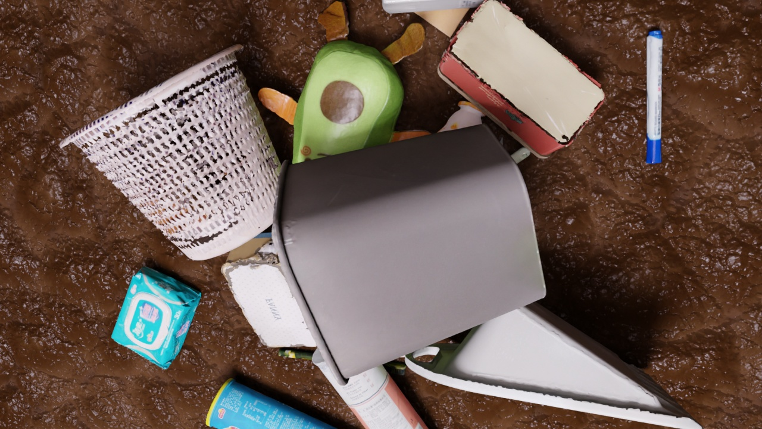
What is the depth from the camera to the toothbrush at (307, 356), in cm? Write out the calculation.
Edges: (278, 350), (405, 368)
Physical span parallel to the image plane ≈ 18.1 cm
Apparent span = √((405 − 278)² + (368 − 350)²) = 128 px
Focal length ≈ 550 px
Distance from the camera = focal length × physical span / apparent span = 550 × 18.1 / 128 = 77.8 cm
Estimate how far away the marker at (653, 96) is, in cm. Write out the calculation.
Edges: (654, 30), (653, 163)
Physical span parallel to the image plane ≈ 15.0 cm
Apparent span = √((654 − 653)² + (163 − 30)²) = 133 px
Distance from the camera = focal length × physical span / apparent span = 550 × 15.0 / 133 = 62.0 cm
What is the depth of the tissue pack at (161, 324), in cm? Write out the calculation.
Edges: (171, 277), (139, 355)
Physical span parallel to the image plane ≈ 12.2 cm
Apparent span = √((171 − 139)² + (355 − 277)²) = 84 px
Distance from the camera = focal length × physical span / apparent span = 550 × 12.2 / 84 = 79.9 cm
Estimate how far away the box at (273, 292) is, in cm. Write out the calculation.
Edges: (251, 240), (297, 347)
Physical span parallel to the image plane ≈ 15.0 cm
Apparent span = √((297 − 251)² + (347 − 240)²) = 116 px
Distance from the camera = focal length × physical span / apparent span = 550 × 15.0 / 116 = 71.1 cm
